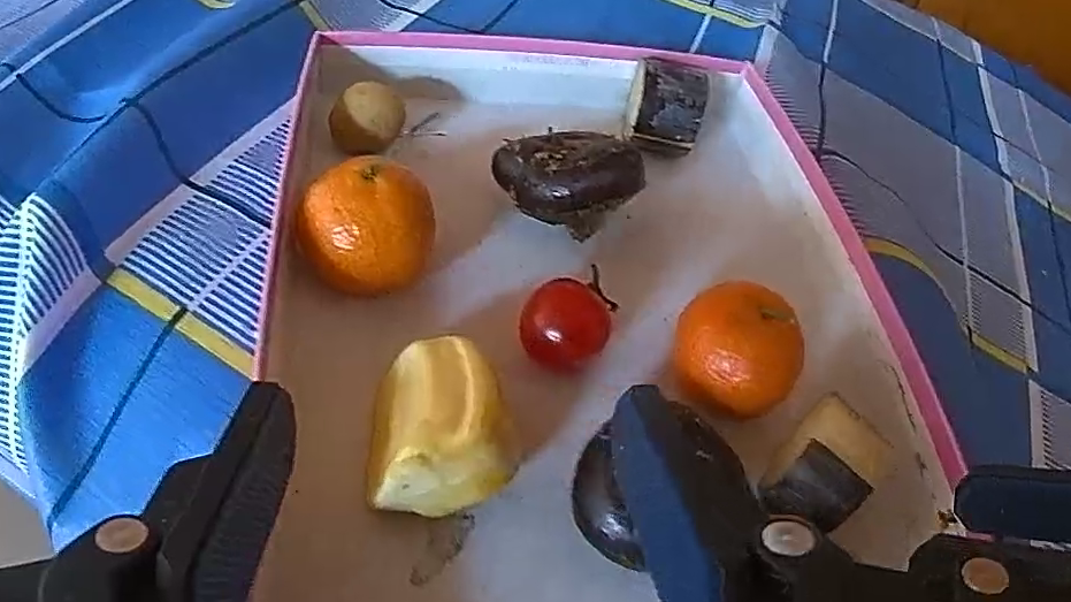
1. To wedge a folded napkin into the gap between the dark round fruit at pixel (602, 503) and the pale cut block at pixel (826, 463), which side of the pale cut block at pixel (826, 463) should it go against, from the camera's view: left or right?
left
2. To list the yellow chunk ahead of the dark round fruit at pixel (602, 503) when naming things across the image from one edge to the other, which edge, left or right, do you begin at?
left
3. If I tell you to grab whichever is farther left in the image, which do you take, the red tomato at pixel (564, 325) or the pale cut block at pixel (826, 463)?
the red tomato
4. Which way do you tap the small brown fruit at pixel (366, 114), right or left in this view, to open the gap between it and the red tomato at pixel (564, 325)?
left
